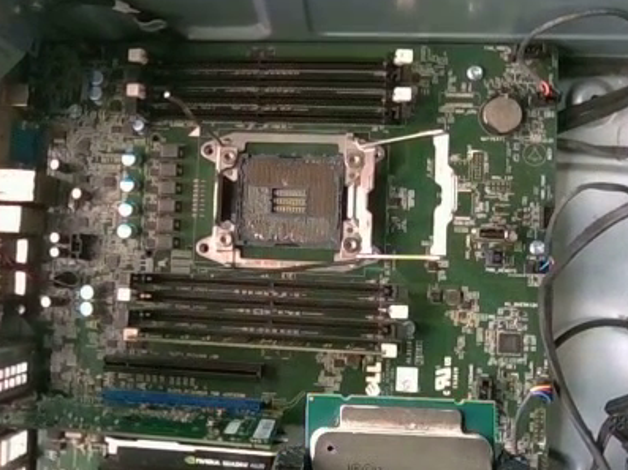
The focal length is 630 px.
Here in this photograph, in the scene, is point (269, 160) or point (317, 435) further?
point (269, 160)

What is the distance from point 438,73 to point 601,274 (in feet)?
0.468

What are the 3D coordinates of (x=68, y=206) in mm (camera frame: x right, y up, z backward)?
(-144, 17, -359)

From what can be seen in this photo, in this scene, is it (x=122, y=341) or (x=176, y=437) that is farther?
(x=122, y=341)

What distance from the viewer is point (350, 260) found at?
13.64 inches

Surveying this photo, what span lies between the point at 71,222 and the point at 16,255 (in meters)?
0.036

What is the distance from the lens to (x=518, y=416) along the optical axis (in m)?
0.333

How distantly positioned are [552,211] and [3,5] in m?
0.300

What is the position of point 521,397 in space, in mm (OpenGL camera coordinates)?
(110, -87, -341)

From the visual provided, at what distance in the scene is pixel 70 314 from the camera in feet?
1.172

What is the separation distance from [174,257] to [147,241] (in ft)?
0.059

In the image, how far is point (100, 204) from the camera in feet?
1.179

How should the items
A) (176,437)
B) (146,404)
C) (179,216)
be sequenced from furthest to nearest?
(179,216) > (146,404) > (176,437)

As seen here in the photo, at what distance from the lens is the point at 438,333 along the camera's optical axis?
34.6 centimetres

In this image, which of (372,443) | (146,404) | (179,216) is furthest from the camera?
(179,216)

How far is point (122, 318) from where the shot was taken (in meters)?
0.345

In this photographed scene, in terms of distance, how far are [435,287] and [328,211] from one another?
2.83 inches

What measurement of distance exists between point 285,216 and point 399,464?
0.708 feet

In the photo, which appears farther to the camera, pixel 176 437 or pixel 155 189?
pixel 155 189

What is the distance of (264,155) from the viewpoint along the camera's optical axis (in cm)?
35.4

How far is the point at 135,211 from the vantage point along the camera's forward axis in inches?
13.98

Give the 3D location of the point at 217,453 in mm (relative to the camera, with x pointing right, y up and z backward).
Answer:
(-43, -98, -279)

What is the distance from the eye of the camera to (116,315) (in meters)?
0.354
